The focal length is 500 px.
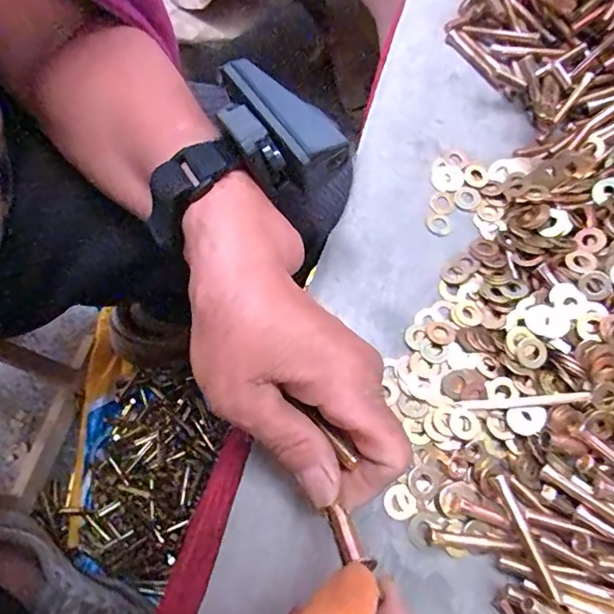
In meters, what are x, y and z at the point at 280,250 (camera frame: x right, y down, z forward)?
(-0.012, -0.027, 0.236)

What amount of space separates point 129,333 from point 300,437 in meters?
0.480

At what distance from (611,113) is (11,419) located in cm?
74.5

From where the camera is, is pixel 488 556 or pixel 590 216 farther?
pixel 590 216

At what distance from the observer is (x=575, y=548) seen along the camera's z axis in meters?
0.240

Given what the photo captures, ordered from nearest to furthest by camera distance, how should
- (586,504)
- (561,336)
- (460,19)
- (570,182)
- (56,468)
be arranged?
(586,504) → (561,336) → (570,182) → (460,19) → (56,468)

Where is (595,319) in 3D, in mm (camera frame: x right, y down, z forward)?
(160, 7, 278)

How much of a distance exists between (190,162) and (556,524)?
24.9cm

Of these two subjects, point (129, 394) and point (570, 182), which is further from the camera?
point (129, 394)

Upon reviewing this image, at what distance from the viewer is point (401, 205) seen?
324 millimetres

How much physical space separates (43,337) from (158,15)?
55.7cm

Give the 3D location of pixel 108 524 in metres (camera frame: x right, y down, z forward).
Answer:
(-0.242, 0.265, 0.618)

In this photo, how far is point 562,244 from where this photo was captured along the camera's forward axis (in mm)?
299

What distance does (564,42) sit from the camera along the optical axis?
0.354 m

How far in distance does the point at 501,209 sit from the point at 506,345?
93 millimetres

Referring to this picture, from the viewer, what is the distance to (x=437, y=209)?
0.324m

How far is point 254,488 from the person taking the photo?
258mm

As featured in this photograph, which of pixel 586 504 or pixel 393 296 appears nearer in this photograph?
pixel 586 504

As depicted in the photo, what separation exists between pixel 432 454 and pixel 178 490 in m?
0.442

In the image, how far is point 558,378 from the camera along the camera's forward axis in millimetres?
274

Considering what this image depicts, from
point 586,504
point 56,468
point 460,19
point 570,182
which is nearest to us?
point 586,504

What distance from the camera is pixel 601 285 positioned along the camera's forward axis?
279 mm

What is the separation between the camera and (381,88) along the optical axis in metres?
0.358
